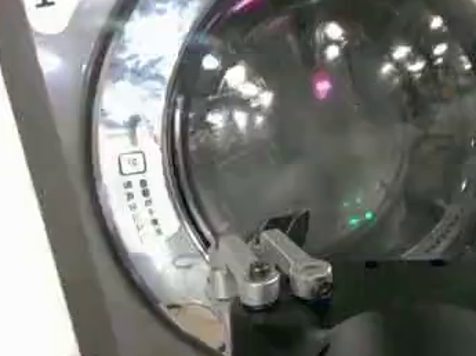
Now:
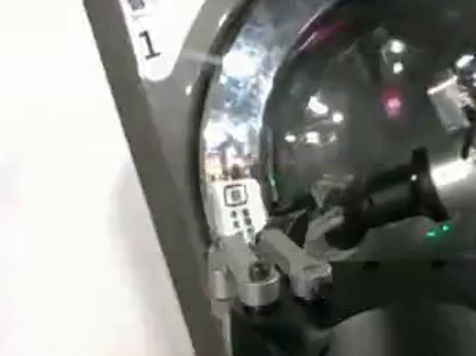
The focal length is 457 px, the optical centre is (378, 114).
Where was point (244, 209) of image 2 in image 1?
[142, 178]
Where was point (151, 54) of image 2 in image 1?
[42, 2]
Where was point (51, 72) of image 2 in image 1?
out of view
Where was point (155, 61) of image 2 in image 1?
[47, 10]
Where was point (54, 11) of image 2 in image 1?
out of view
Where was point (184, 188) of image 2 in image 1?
[73, 154]
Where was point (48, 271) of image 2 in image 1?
out of view
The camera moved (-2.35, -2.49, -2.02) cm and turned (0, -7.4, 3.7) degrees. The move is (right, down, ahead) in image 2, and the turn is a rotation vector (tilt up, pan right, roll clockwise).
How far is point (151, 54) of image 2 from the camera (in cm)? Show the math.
Match in image 1: (42, 2)
Lens distortion: small
With the camera's turn undone = (42, 2) rotated by (0, 7.4, -3.7) degrees = (120, 29)
Shift in x = 120 - 151 = -31 px
Pixels from centre = 120 - 378 = -258 px
Depth = (focal length * move right - pixels from centre * move ahead) / shift = (457 * (-2.35) - (-258) * (-2.02)) / (-31) = (-1073.95 - 521.16) / (-31) = -1595.11 / (-31) = 51.5 cm
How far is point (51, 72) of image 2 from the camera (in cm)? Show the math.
Match in image 1: out of view, so can't triangulate
Depth by eye ≈ 54.0 cm
